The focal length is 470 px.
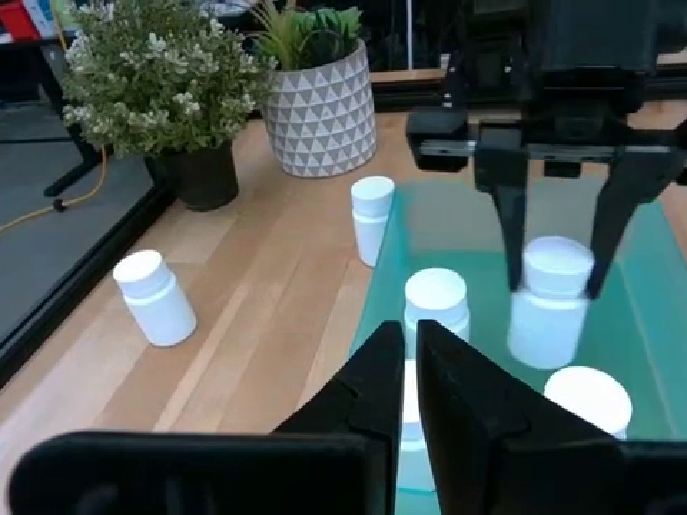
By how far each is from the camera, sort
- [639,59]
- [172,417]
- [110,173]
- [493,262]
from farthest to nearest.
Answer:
[110,173] → [493,262] → [172,417] → [639,59]

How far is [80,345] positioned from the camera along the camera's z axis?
390 mm

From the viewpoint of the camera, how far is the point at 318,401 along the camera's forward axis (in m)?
0.067

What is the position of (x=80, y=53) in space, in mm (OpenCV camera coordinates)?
(-232, -180, 412)

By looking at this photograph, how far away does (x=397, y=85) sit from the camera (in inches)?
27.91

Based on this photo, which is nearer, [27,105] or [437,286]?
[437,286]

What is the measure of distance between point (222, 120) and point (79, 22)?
5.90 inches

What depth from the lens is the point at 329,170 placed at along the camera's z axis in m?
0.548

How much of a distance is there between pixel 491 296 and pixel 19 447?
1.173 ft

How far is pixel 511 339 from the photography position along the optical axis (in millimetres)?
293

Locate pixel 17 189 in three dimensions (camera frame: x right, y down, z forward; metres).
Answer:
(-2.074, -0.433, 2.972)

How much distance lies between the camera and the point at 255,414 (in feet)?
1.024

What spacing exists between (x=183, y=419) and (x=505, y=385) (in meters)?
0.295

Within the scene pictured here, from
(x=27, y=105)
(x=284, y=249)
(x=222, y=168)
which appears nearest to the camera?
(x=284, y=249)

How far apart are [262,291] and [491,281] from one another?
0.196 meters

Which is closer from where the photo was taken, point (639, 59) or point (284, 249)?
point (639, 59)

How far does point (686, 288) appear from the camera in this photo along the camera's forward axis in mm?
269

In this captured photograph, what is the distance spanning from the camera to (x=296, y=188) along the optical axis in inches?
21.47

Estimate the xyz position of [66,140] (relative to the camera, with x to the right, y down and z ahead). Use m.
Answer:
(-2.096, -0.884, 3.532)

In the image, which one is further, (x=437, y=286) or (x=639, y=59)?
(x=437, y=286)

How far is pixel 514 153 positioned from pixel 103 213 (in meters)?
2.724

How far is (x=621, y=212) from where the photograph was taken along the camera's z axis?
24.5cm

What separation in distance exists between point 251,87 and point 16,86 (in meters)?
4.578
